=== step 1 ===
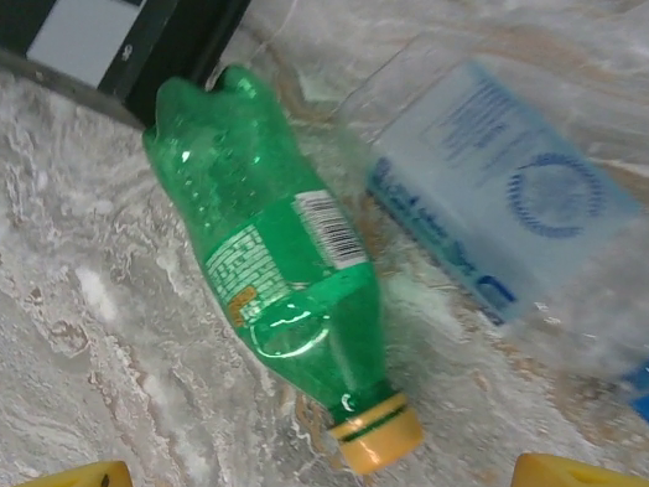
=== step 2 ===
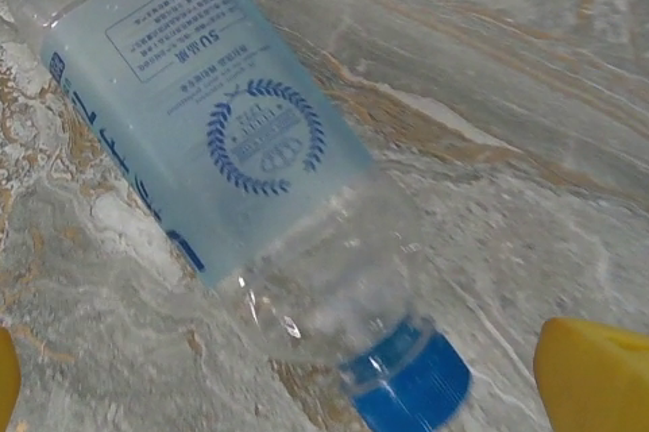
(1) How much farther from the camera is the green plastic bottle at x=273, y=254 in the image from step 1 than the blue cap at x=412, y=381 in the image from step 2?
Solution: 1.0 in
